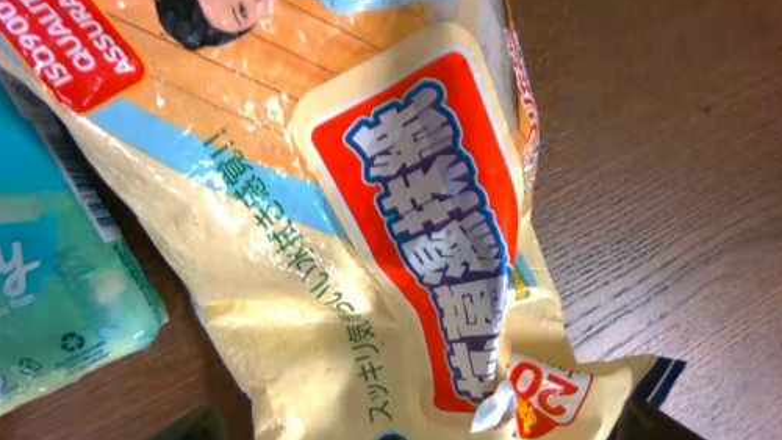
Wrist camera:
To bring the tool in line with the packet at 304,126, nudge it left.
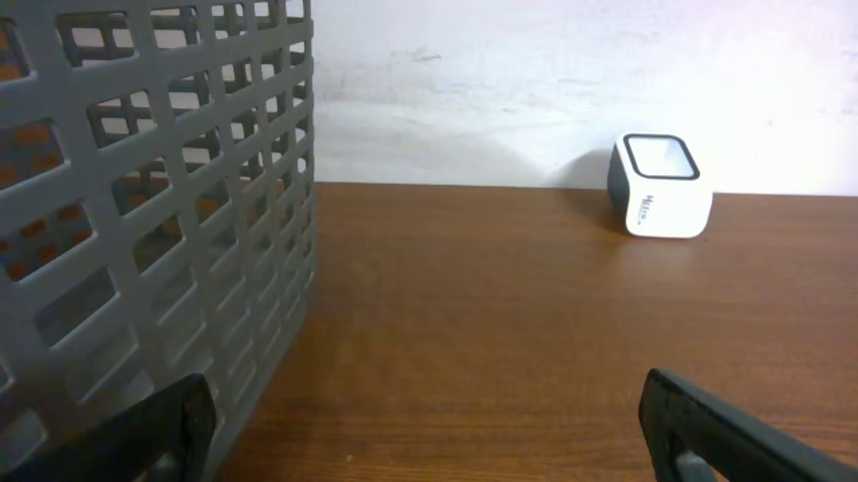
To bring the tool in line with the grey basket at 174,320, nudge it left.
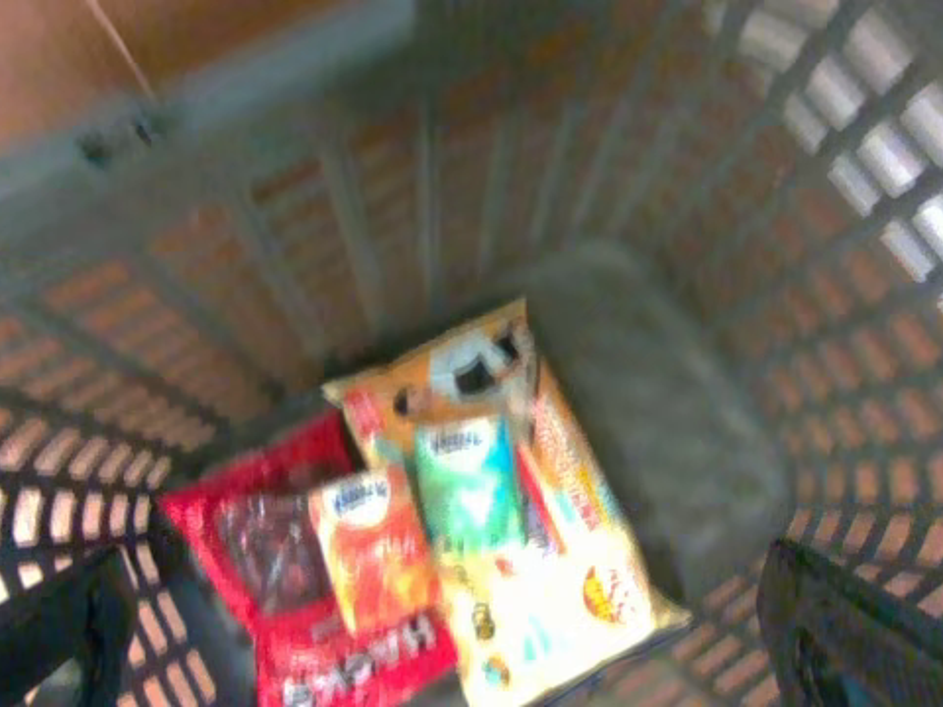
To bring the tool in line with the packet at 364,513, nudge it left.
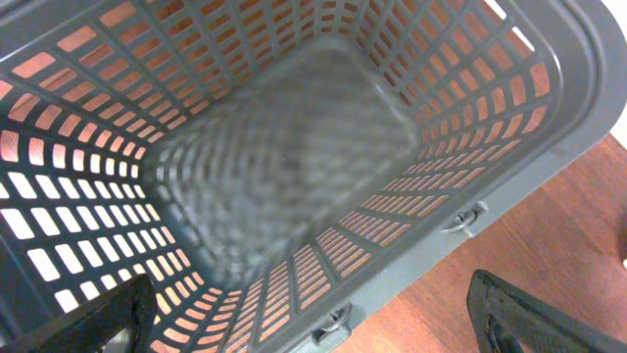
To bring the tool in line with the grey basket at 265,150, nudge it left.
